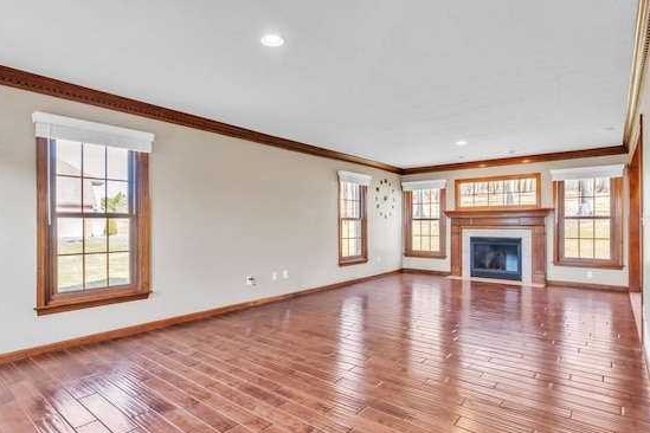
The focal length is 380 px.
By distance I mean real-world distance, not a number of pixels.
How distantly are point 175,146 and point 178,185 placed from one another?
451mm

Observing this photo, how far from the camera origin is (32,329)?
3220 millimetres

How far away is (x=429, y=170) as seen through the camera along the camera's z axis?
829 centimetres

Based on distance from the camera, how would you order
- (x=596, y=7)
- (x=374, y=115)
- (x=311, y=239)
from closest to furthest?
(x=596, y=7) → (x=374, y=115) → (x=311, y=239)

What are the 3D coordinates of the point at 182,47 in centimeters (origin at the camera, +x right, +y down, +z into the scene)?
(-104, -123, 274)

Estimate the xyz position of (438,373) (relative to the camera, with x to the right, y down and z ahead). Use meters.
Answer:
(0.87, 1.21, 2.88)

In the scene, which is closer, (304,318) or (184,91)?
(184,91)

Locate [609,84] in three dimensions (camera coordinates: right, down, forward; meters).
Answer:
(2.57, -1.19, 3.47)

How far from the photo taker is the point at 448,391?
102 inches

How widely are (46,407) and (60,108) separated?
255 centimetres

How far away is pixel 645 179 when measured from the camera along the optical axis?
2.89m

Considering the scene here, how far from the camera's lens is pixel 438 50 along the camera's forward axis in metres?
2.79

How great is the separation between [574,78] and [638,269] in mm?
4376

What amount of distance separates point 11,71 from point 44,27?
1.00 m

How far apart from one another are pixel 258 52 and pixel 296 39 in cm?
36

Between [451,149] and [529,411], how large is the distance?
15.6ft

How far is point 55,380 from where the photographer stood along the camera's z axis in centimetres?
272

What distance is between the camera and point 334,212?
6.70 metres

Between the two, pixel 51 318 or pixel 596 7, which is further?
pixel 51 318

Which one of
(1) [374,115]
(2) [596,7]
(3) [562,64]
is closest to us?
(2) [596,7]

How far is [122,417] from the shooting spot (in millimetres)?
2236

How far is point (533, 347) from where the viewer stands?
3.49m

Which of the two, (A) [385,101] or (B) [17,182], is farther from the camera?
(A) [385,101]
